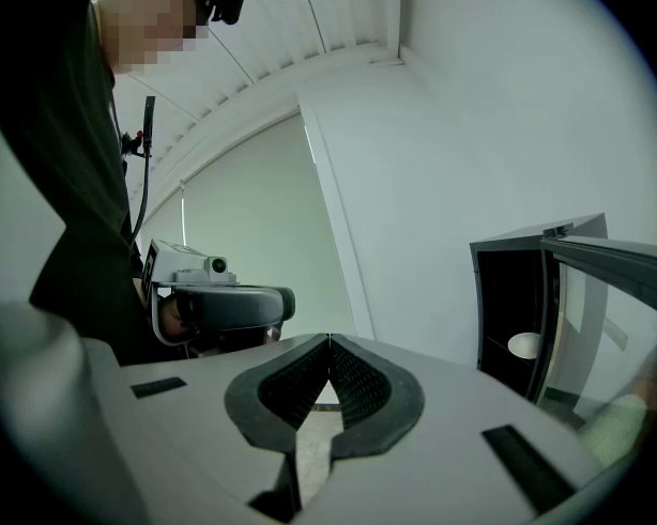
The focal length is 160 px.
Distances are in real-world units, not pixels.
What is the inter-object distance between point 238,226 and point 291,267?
65.4 centimetres

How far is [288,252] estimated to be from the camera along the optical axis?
3.749ft

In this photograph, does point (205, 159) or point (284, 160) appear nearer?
point (284, 160)

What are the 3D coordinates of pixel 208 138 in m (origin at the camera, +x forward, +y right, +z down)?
(1.270, -1.343, -1.363)

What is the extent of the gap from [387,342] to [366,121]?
1.470 meters

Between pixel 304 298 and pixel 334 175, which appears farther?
pixel 304 298

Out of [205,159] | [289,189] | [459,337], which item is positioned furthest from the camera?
[205,159]

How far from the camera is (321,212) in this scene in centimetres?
105.7

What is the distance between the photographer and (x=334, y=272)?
3.426ft

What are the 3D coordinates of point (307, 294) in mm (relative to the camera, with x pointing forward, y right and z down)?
(1109, -145, 223)

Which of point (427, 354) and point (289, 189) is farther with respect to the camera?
point (289, 189)

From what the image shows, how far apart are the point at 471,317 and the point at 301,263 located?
1.156m

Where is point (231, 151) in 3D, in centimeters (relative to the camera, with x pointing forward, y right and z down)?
(133.7, -101.8, -115.4)

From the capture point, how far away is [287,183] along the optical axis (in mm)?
1136

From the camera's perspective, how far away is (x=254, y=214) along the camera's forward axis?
1.235 metres

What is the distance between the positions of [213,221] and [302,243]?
1.052 meters

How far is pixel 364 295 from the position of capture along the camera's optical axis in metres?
0.944

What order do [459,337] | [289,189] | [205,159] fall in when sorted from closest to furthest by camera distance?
1. [459,337]
2. [289,189]
3. [205,159]

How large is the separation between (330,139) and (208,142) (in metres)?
1.508

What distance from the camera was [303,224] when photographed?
1.101m

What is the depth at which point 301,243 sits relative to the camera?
111.0 cm

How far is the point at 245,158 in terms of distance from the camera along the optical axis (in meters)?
1.274

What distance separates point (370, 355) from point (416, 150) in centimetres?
116.1
